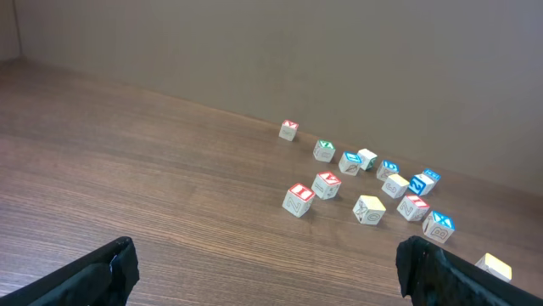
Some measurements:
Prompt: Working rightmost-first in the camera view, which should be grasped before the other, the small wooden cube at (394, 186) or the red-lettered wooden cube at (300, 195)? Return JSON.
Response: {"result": "the small wooden cube"}

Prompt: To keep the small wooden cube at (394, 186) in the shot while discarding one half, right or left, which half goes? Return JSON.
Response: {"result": "left"}

